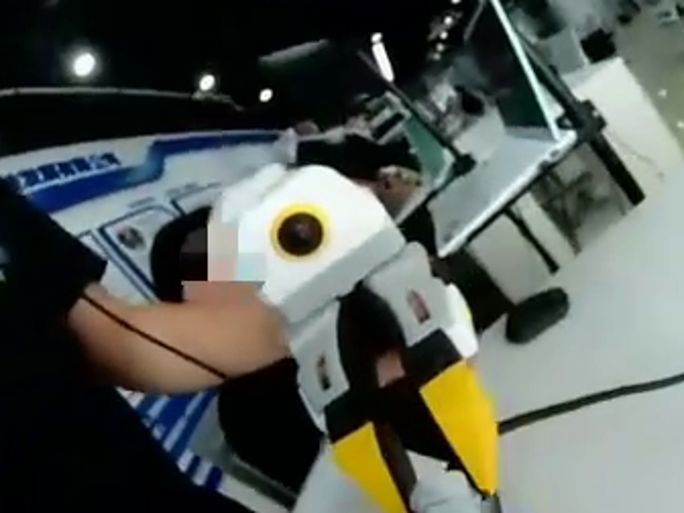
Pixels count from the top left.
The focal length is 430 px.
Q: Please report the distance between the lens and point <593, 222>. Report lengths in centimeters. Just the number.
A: 203.1
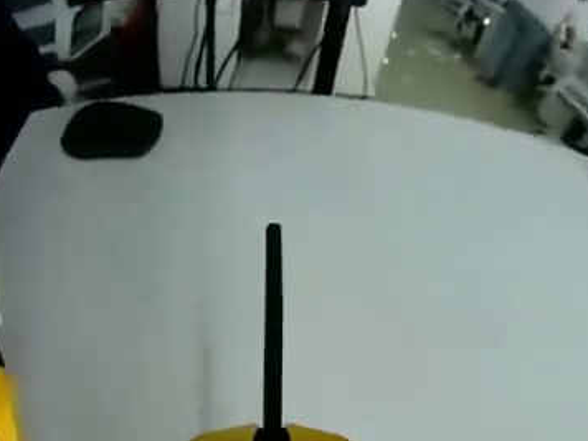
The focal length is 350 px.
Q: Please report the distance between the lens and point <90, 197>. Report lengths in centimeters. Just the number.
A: 24.5
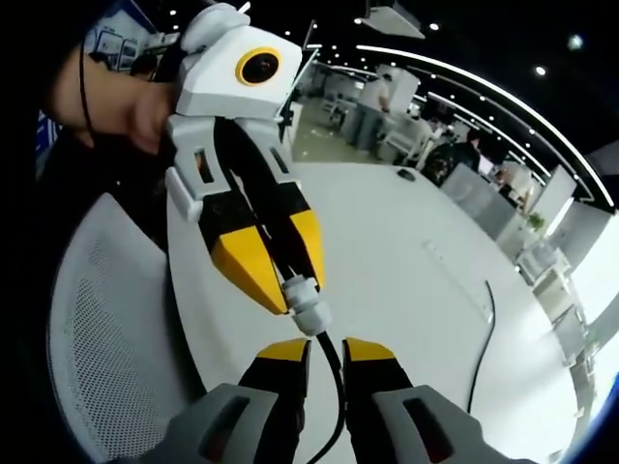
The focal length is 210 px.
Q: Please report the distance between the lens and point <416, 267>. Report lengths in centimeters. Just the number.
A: 44.4
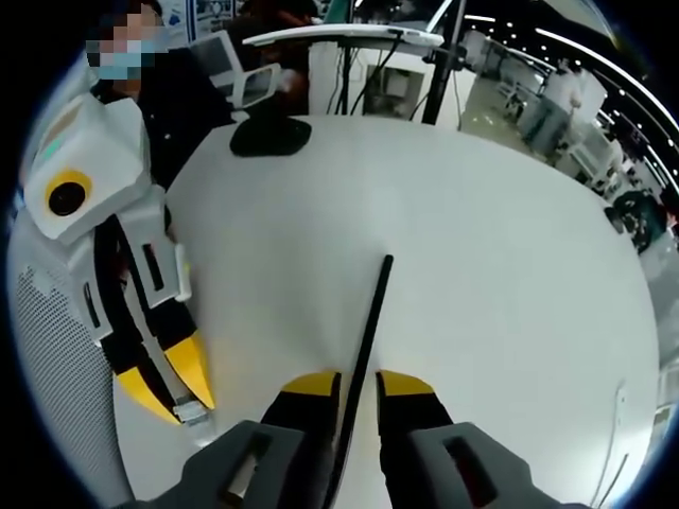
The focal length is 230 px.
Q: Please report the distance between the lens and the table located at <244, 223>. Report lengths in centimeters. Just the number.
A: 17.2
